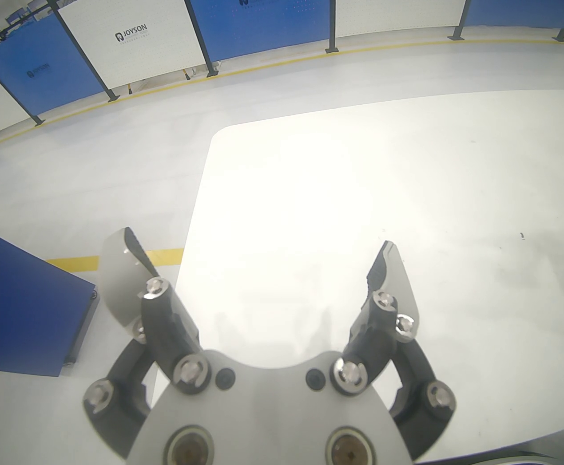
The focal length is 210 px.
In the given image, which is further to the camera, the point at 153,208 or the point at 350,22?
the point at 350,22

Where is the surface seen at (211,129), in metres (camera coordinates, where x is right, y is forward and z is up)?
(-0.665, 1.950, 0.966)

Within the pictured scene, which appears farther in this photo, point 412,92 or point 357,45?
point 357,45

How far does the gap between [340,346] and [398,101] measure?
548 mm

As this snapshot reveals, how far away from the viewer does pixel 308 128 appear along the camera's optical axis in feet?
1.567

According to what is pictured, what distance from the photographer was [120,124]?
2368mm

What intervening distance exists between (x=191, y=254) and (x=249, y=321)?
0.142 metres

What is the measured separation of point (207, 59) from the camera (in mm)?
2635

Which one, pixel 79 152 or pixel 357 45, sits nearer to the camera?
pixel 79 152

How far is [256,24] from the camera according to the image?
2297 millimetres

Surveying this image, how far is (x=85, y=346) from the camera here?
96.6cm

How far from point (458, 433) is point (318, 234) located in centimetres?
25.4

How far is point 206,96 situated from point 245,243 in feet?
8.976

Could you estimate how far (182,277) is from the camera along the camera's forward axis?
0.305 metres

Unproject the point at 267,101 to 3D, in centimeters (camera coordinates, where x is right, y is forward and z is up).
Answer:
(-14.7, 208.2, 130.6)

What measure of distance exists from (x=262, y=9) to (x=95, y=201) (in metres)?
2.611

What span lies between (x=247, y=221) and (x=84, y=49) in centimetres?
399.6

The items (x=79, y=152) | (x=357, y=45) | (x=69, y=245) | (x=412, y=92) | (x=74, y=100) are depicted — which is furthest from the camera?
(x=74, y=100)

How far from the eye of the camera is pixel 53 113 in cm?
308.7

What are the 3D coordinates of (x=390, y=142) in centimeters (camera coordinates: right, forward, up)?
(21.0, 41.5, 17.6)

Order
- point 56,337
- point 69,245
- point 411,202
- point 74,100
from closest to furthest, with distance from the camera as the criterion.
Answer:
point 411,202, point 56,337, point 69,245, point 74,100

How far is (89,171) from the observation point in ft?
6.238

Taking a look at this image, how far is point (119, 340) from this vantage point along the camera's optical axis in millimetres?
969
